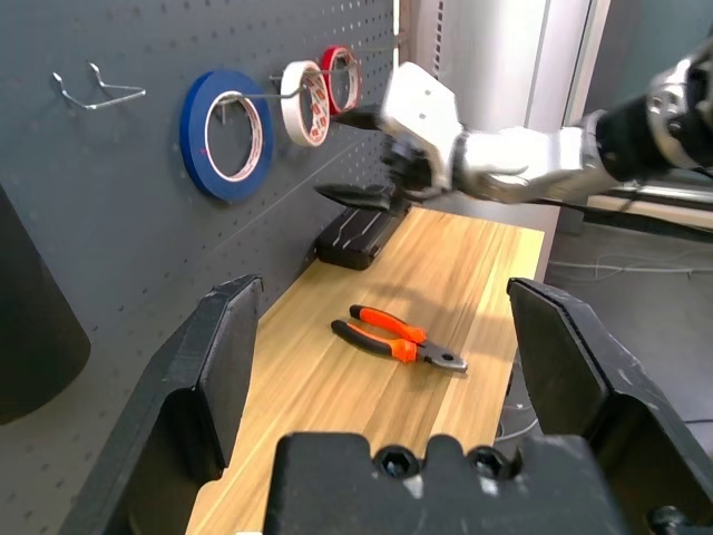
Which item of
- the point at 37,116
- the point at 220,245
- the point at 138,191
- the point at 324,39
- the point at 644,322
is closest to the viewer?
the point at 37,116

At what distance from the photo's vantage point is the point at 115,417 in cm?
36.1

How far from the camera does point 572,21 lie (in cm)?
81.7

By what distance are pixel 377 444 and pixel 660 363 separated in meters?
1.167

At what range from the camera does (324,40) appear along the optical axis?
0.537m

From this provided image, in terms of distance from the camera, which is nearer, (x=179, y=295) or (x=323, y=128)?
(x=179, y=295)

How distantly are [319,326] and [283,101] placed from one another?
24.7 centimetres

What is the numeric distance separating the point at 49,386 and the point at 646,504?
0.728ft

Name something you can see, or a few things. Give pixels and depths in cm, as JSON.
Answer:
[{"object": "pliers", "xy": [404, 350], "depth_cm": 45.8}]

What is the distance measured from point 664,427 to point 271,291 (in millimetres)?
490

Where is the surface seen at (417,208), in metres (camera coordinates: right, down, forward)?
(0.103, -0.101, 0.747)

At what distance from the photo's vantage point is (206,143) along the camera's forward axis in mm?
378

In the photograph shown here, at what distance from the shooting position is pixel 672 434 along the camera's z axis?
0.229 feet

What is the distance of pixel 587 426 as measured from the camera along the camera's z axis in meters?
0.083

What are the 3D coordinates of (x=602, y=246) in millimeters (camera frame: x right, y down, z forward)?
(939, -83, 1674)

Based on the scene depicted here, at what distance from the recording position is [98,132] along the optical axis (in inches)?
11.80

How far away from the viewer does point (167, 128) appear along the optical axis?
352 mm

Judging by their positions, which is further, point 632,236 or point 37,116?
point 632,236
